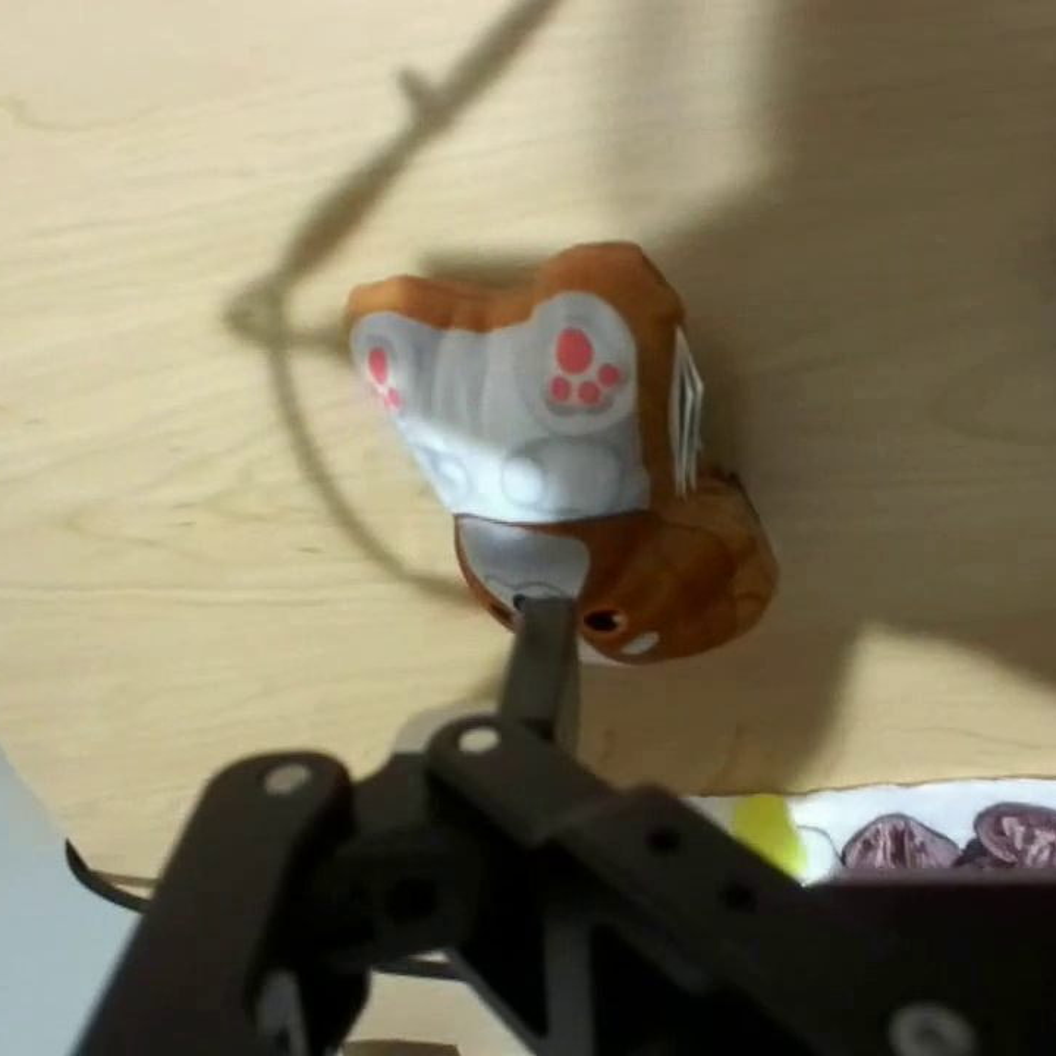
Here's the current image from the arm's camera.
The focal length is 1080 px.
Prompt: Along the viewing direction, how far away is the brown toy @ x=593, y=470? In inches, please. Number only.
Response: 10.3

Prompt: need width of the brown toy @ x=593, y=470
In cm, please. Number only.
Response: 7.4

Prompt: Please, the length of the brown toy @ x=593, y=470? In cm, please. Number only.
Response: 10.6

